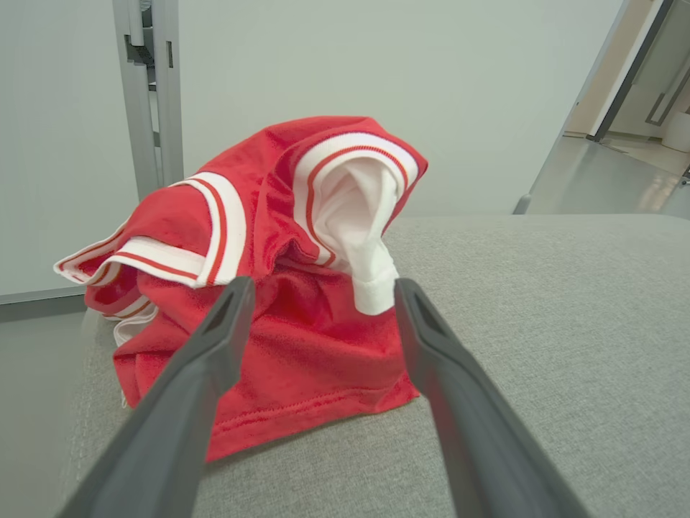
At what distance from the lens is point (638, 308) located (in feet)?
1.23

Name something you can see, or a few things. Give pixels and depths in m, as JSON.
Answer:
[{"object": "open doorway", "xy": [635, 93], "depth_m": 3.389}, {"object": "seat", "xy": [570, 324], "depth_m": 0.327}]

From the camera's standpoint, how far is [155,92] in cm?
51.7

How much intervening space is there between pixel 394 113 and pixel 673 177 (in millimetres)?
3496

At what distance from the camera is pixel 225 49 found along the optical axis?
0.52 m

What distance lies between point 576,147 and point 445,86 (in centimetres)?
325.8

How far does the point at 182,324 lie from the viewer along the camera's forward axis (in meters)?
0.16

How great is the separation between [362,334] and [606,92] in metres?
4.23

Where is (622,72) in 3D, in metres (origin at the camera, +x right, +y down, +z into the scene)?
(2.462, -1.661, 3.253)

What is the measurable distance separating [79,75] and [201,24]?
0.19 metres

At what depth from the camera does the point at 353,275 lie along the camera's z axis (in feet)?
0.54

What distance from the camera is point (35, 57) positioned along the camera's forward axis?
42.0 cm

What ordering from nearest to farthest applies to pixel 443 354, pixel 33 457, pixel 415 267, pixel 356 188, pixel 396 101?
pixel 443 354 → pixel 356 188 → pixel 415 267 → pixel 33 457 → pixel 396 101

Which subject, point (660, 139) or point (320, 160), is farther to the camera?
point (660, 139)

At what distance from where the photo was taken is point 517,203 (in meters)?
1.08

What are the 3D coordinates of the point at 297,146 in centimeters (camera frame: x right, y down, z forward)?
(-2.3, -5.5, 17.2)

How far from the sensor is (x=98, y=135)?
1.661 feet

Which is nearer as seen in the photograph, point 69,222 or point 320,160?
point 320,160
